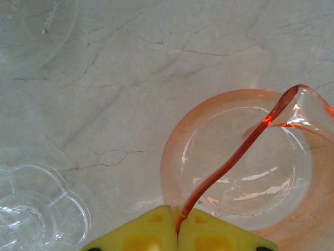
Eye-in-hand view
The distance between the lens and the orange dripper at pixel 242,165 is 17.3 cm.
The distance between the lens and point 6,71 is 17.6 cm.
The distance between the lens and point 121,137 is 17.7 cm.
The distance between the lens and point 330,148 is 16.9 cm.
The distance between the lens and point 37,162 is 18.6 cm.
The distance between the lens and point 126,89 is 17.1 cm.
